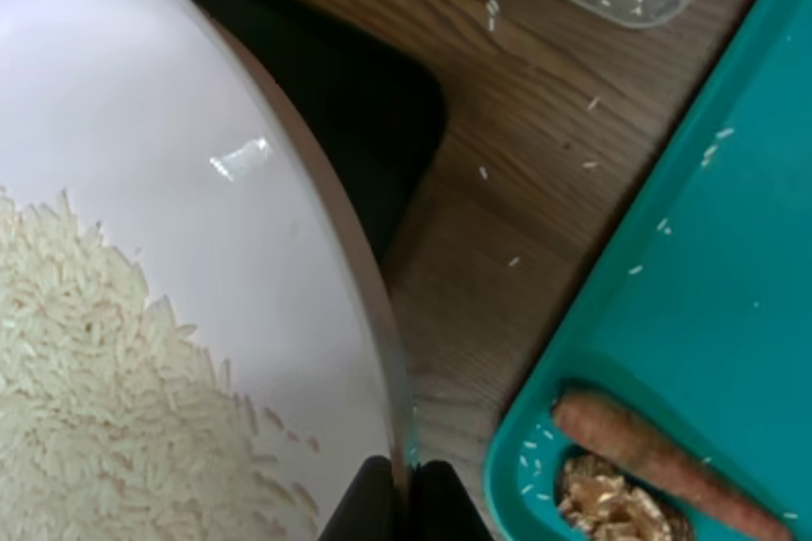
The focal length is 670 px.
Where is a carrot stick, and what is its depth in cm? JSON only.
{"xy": [617, 435], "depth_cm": 28.8}
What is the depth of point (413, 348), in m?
0.33
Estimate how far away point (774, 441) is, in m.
0.30
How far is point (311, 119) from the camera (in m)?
0.33
